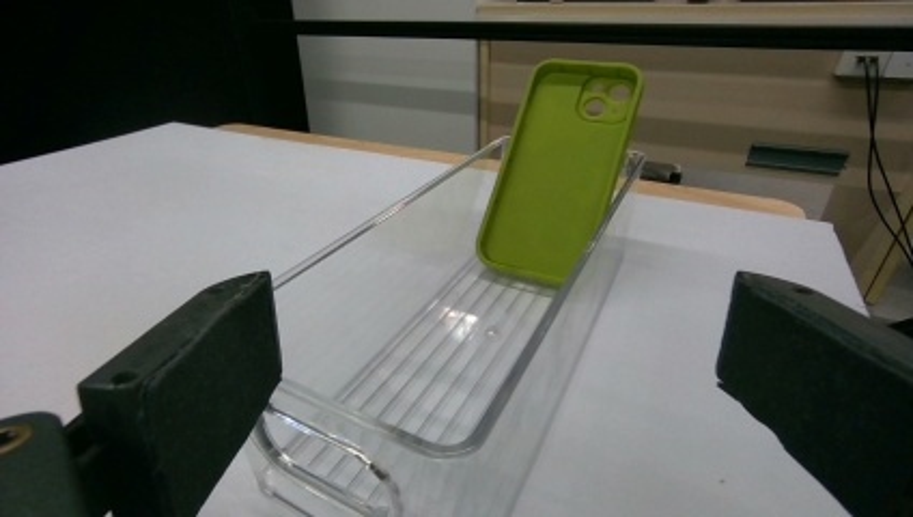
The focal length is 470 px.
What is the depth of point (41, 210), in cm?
41.8
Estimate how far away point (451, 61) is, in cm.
151.6
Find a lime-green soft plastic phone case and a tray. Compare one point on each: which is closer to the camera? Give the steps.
Lime-green soft plastic phone case: pixel (563, 164), depth ≈ 30.7 cm
Tray: pixel (431, 343), depth ≈ 24.7 cm
Comparison: 24.7 < 30.7
Answer: tray
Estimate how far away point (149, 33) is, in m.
1.352
